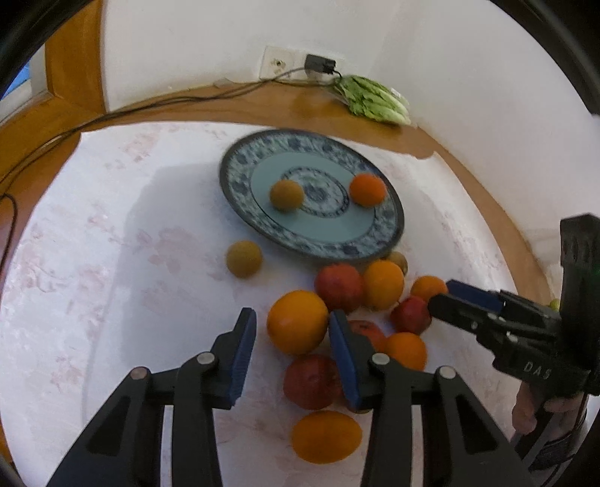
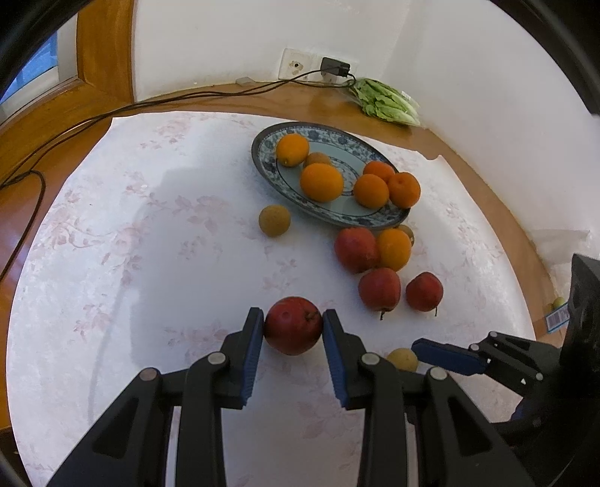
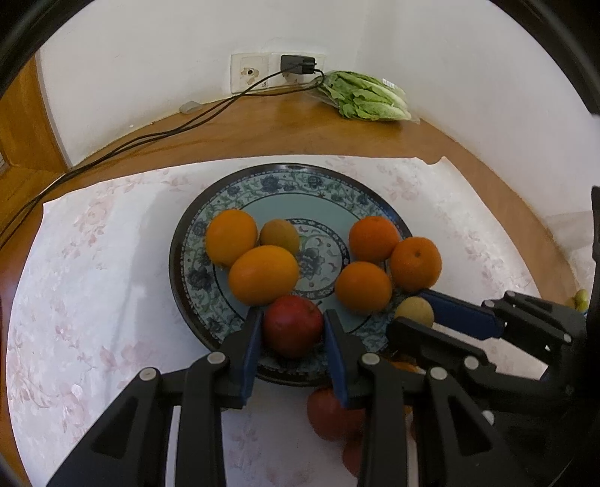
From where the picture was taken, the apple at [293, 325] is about 10.4cm away.
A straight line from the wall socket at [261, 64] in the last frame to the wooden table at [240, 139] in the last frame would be 24.9cm long.
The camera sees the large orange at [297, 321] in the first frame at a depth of 10.8cm.
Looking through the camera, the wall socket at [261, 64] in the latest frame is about 34.5cm away.
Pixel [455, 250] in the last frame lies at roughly 18.8cm from the camera.
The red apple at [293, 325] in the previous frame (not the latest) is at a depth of 10.9cm.
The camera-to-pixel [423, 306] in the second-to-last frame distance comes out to 15.4cm.
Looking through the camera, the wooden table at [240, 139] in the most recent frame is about 26.8cm away.
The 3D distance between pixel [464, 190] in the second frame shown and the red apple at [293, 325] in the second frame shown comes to 41.6cm.
